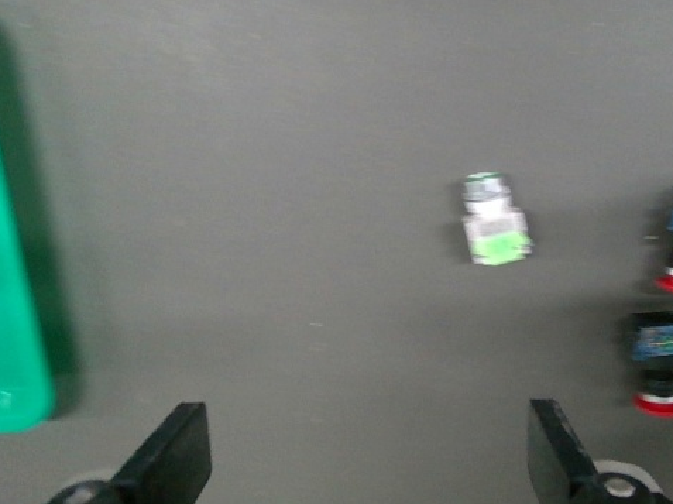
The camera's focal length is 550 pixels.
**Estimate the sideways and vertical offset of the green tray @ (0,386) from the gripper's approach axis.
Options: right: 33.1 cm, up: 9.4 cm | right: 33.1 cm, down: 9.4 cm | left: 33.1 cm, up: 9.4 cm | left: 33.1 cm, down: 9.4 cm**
left: 33.1 cm, down: 9.4 cm

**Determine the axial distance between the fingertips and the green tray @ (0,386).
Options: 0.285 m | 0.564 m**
0.285 m

